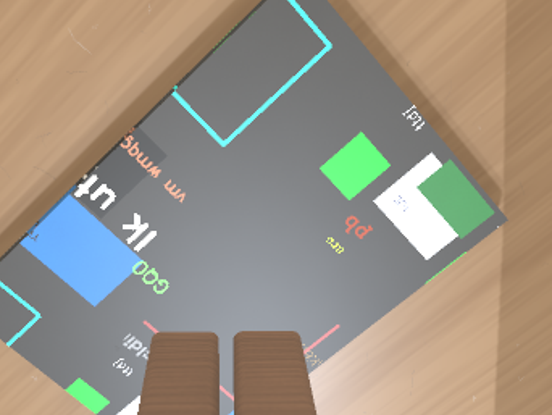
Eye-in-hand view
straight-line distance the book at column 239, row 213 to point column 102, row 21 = 8 cm
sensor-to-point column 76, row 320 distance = 27 cm
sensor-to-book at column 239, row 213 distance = 26 cm
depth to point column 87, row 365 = 28 cm
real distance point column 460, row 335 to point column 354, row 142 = 10 cm
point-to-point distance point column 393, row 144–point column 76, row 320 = 14 cm
